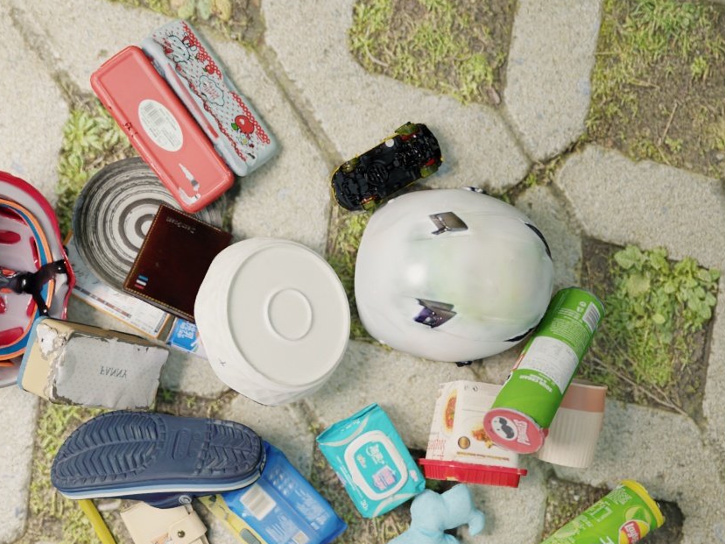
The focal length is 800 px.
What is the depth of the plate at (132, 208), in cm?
95.9
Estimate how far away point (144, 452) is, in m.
0.913
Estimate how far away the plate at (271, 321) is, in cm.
95.3
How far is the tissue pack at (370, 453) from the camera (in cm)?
101.8
